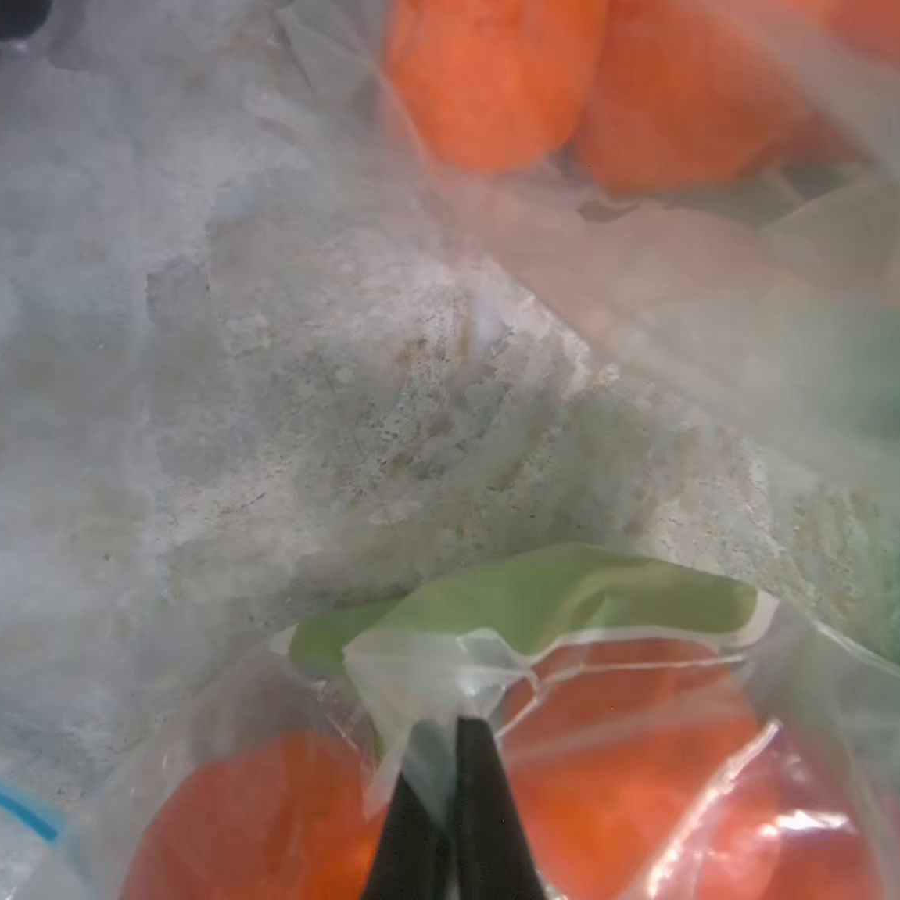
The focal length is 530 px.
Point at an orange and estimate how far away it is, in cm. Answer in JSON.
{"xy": [493, 28], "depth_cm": 11.8}
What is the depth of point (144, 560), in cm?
16.0
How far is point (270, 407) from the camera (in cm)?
16.5
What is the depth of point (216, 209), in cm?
15.9
